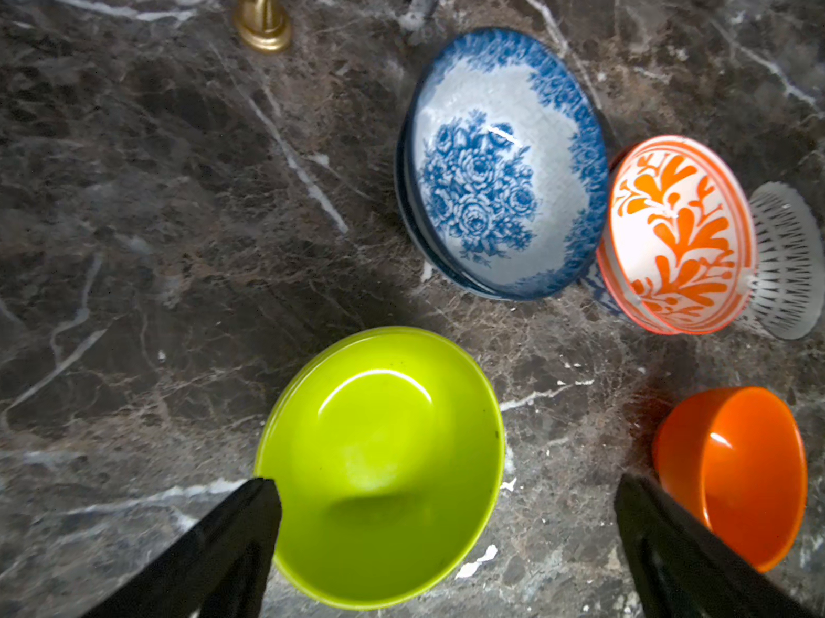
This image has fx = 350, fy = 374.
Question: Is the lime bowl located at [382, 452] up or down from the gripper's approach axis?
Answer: down

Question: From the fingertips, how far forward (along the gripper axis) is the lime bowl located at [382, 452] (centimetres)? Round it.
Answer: 8 centimetres

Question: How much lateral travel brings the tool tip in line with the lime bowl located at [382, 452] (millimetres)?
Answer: 36 millimetres left

